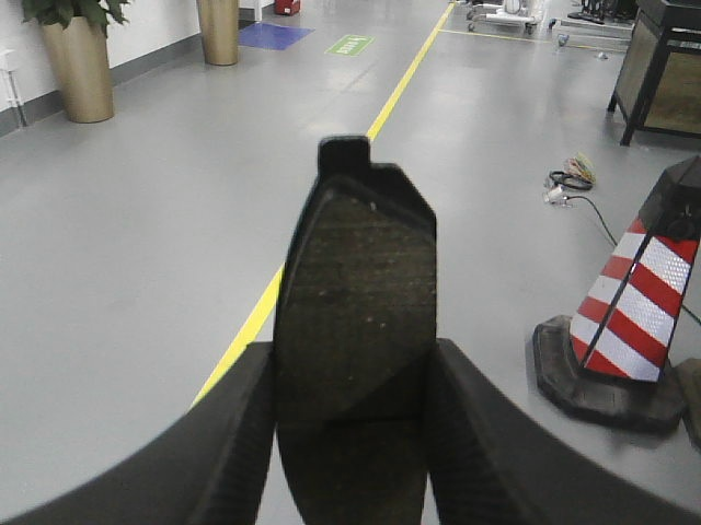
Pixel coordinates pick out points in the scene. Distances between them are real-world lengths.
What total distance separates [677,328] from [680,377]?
28.7 cm

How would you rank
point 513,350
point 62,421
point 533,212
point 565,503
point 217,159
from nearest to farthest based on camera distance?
point 565,503
point 62,421
point 513,350
point 533,212
point 217,159

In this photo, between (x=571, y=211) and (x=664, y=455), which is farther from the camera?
(x=571, y=211)

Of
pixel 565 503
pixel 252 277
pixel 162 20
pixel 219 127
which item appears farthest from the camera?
pixel 162 20

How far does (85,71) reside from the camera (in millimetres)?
2750

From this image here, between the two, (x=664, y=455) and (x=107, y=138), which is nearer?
(x=664, y=455)

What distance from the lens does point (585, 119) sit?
3407mm

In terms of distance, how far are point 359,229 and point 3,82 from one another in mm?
3105

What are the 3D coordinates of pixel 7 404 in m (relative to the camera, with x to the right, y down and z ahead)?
(-0.842, 0.389, 1.336)

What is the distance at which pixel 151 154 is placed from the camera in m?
2.596

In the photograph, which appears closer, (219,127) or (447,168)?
(447,168)

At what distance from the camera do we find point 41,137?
8.907ft

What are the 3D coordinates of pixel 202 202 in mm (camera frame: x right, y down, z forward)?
(-611, -180, 2235)

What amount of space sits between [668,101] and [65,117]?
3.252 meters

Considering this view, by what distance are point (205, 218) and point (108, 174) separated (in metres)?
0.612

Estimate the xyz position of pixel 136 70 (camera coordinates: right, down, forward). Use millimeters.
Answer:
(-1410, -1165, 3587)

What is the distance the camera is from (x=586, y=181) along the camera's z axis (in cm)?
260.3

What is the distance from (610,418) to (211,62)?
11.673ft

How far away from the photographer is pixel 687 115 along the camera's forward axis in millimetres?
2930

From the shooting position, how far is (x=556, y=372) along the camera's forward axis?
1.466 m

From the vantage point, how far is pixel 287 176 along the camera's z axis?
8.128ft

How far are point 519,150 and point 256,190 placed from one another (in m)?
1.463

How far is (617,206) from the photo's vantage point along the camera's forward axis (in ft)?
8.017
